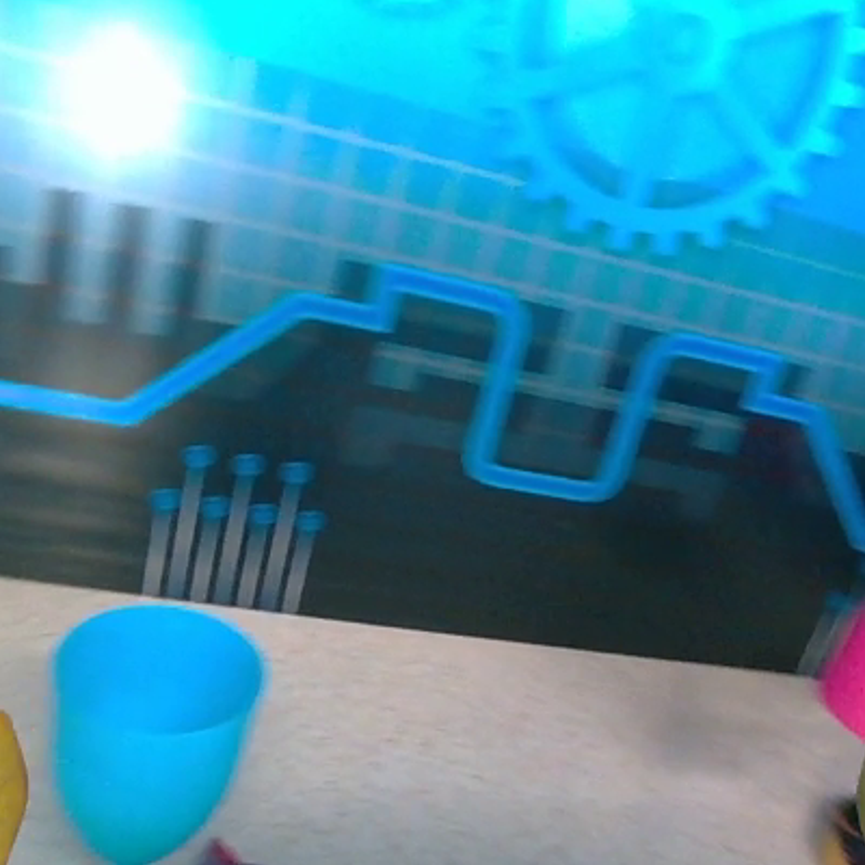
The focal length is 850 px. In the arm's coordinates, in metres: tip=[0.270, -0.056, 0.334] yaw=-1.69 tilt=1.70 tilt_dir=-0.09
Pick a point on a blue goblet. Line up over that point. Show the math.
Blue goblet: pixel (156, 682)
Going straight down, the gripper lands: below the picture
Offset right in the picture ~ -0.078 m
Offset up in the picture ~ 0.232 m
Picture right, in the arm's axes = (cos(yaw), sin(yaw)) = (cos(-1.69), sin(-1.69)) = (-0.119, -0.993)
Picture up, in the arm's axes = (-sin(yaw), cos(yaw)) = (0.993, -0.119)
Move = offset right * picture right + offset up * picture up = -0.078 * (-0.119, -0.993) + 0.232 * (0.993, -0.119) = (0.240, 0.050) m
Target = tip + move = (0.270, -0.056) + (0.240, 0.050) = (0.510, -0.006) m
Length of the move = sqrt(0.240**2 + 0.050**2) = 0.245 m
Lined up already (within 0.02 m)? 0.245 >= 0.02, so no
